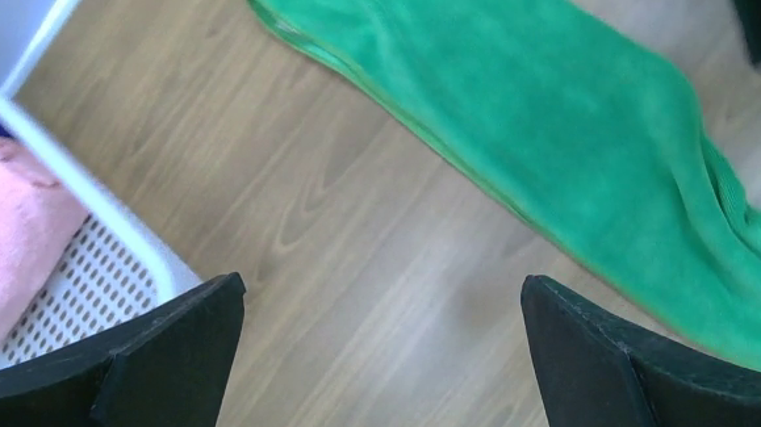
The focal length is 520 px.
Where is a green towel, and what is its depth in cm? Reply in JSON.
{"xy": [572, 122], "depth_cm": 36.6}
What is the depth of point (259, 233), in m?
0.418
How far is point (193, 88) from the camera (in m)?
0.443
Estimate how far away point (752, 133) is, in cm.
34.3
